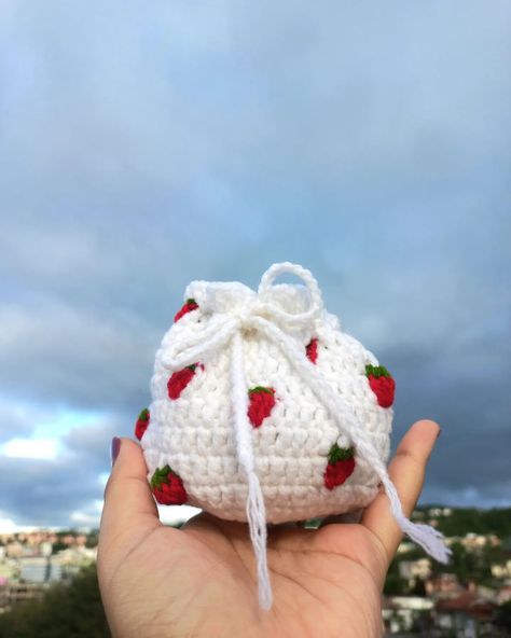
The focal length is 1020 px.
How long would a straight line from the surface at (287,410) to the crochet pouch at (270,411) be, in inches? Answer in JSON.
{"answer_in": 0.2}
How far is the crochet pouch at (270,411) from me, looking through this camera, in inches? Answer in JSON.
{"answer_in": 12.6}
Guess how far the surface at (174,396) is from the lens. (in inches) Answer in JSON.
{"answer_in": 13.1}
How much distance separates the camera from the surface at (287,410), in inches? Answer in JSON.
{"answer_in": 12.7}
What's the depth of the surface at (128,457) in this frame, in inches? Answer in JSON.
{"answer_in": 13.9}
Let me know the depth of the surface at (194,457). (in inches) Answer in JSON.
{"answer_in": 12.8}
Let me check the distance from the surface at (194,457) to the surface at (174,396). (in inches) Answer in JSON.
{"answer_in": 0.9}
